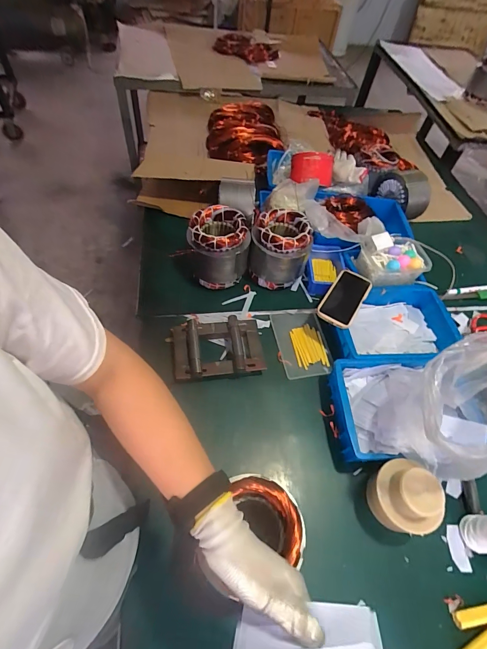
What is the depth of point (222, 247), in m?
0.776
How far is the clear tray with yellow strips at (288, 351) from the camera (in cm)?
81.0
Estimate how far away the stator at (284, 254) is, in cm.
85.9
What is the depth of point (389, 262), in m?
0.825
